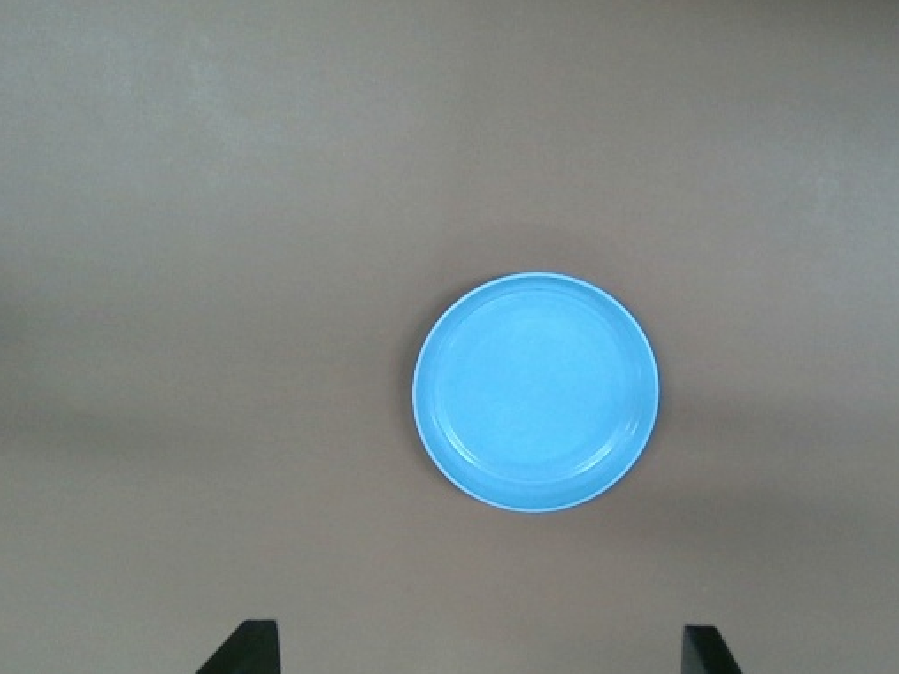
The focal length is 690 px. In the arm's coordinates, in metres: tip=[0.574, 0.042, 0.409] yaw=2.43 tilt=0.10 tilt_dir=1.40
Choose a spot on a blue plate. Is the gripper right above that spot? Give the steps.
Blue plate: pixel (537, 367)
Spot straight below the gripper: (487, 362)
Gap right in the image: about 0.041 m
Gap up in the image: about -0.004 m
Image right, in the arm's axes = (cos(yaw), sin(yaw)) = (cos(2.43), sin(2.43)) = (-0.757, 0.653)
Image up, in the arm's axes = (-sin(yaw), cos(yaw)) = (-0.653, -0.757)
Move = gap right * image right + gap up * image up = 0.041 * (-0.757, 0.653) + (-0.004) * (-0.653, -0.757) = (-0.028, 0.030) m
Target = tip + move = (0.574, 0.042) + (-0.028, 0.030) = (0.546, 0.072) m
Length of the move = sqrt((-0.028)^2 + 0.030^2) = 0.041 m
Lined up (within 0.02 m)? 0.041 >= 0.02, so no
